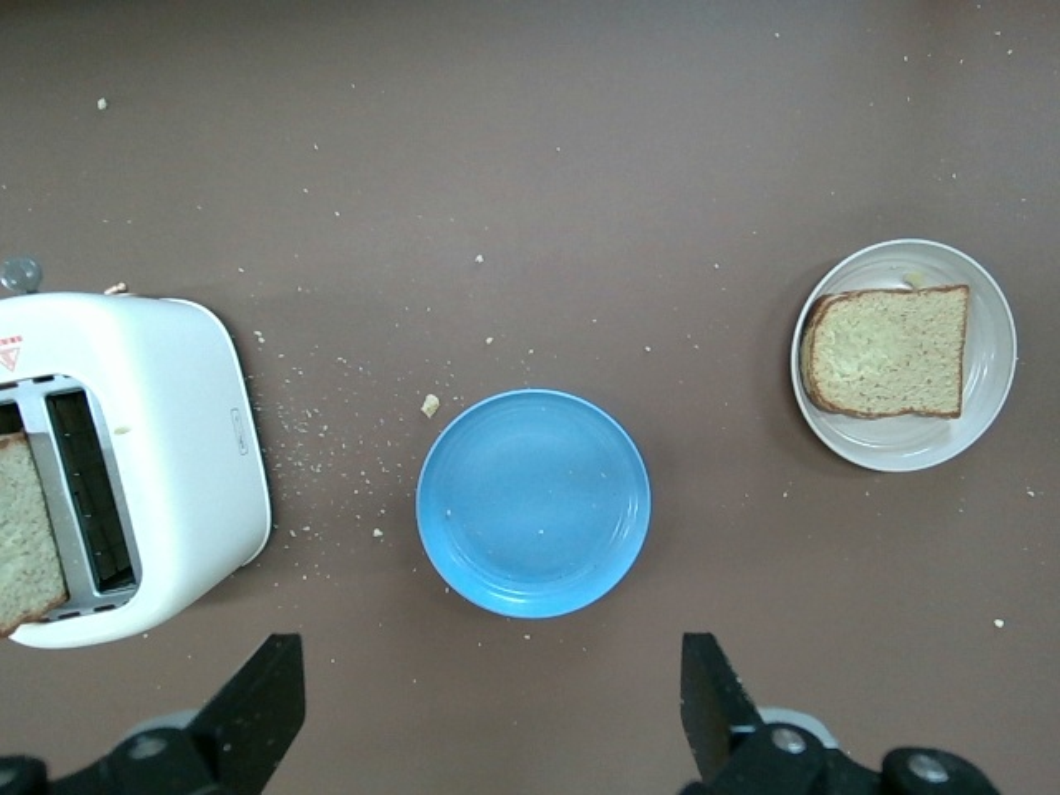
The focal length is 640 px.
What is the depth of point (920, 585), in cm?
58.6
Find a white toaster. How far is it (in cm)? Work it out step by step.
Pixel: (126, 390)
Opposite edges: (127, 296), (144, 630)
Span in pixels = sqrt((144 - 127)^2 + (630 - 296)^2) = 334 px
True span ≈ 21.6 cm
Distance from the camera = focal length * true span / span in pixels = 640 * 21.6 / 334 = 41.4 cm
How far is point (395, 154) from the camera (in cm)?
53.2
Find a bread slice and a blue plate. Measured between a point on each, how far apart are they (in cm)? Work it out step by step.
Bread slice: at (881, 355), depth ≈ 54.2 cm
Blue plate: at (532, 496), depth ≈ 55.9 cm
Difference across the image ≈ 32.1 cm
Depth difference = 55.9 - 54.2 = 1.7 cm
Straight-line distance = sqrt(difference across the image^2 + depth difference^2) = sqrt(32.1^2 + 1.7^2) = 32.1 cm
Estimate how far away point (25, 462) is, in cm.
38.4
